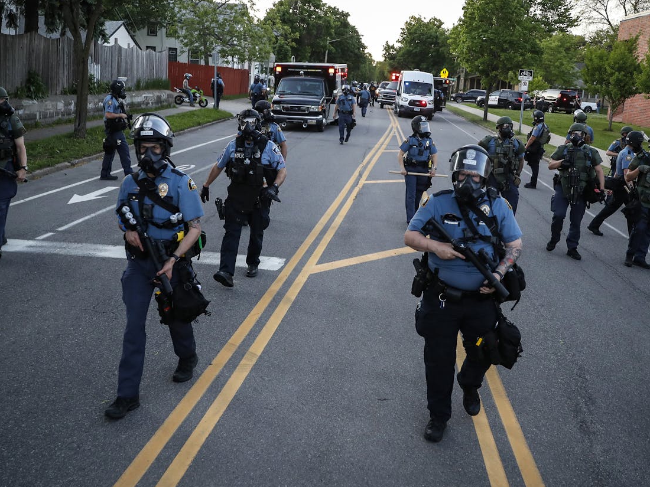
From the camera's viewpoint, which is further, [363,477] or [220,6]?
[220,6]

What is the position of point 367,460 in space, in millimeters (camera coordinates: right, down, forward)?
(272, 1391, 4248)

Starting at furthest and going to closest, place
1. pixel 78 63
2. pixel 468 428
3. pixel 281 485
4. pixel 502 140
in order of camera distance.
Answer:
pixel 78 63 → pixel 502 140 → pixel 468 428 → pixel 281 485

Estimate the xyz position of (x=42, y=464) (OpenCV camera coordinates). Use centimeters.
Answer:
(-171, 133, 405)

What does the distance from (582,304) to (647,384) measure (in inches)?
83.3

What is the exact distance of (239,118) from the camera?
7.97 meters

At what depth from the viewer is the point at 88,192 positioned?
12703mm

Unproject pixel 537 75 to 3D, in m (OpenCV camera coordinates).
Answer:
(16.75, -13.28, 51.67)

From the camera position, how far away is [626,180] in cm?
974

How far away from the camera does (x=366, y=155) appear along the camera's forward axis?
67.5ft

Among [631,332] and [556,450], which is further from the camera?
[631,332]

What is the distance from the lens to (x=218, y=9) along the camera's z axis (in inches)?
1430

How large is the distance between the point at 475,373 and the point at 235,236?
11.9ft

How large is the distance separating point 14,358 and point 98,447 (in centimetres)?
171

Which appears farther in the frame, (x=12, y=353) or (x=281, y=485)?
(x=12, y=353)

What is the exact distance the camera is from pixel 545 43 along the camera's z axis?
176ft

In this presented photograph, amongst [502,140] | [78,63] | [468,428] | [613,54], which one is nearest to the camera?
[468,428]

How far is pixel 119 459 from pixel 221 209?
12.5 feet

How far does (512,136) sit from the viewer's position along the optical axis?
35.1 feet

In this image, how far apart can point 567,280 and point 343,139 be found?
50.7 ft

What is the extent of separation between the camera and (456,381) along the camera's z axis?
563 cm

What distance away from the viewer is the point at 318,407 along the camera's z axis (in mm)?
4908

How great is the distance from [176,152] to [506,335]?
1610 cm
